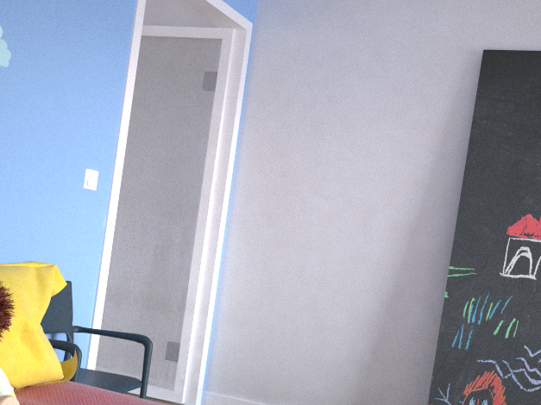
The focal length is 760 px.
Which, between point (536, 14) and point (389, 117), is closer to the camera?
point (536, 14)

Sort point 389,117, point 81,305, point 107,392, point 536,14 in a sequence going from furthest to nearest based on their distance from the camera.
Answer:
point 389,117 → point 536,14 → point 81,305 → point 107,392

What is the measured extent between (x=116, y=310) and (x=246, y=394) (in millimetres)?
889

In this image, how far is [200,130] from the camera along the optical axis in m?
4.26

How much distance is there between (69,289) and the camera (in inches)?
119

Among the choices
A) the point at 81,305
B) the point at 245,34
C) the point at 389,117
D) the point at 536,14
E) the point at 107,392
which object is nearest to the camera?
the point at 107,392

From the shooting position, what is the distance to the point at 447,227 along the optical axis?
3.74 m

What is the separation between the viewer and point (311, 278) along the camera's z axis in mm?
4009

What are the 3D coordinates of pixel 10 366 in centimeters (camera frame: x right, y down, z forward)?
(-61, 39, 181)

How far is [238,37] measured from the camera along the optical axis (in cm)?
426

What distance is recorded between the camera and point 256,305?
13.5 feet

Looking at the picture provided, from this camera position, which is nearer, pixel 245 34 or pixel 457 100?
pixel 457 100

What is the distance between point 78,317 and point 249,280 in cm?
119

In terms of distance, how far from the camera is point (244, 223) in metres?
4.21

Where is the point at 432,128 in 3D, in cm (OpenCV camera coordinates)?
(81, -37, 383)

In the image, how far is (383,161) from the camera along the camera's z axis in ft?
12.9

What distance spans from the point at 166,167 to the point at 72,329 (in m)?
1.49

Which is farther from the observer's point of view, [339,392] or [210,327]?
[210,327]

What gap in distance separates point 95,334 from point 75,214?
0.54 metres

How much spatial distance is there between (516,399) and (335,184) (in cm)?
141

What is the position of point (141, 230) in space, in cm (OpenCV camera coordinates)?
(-72, 16, 433)

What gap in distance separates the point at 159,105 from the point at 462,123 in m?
1.69

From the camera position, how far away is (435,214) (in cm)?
377
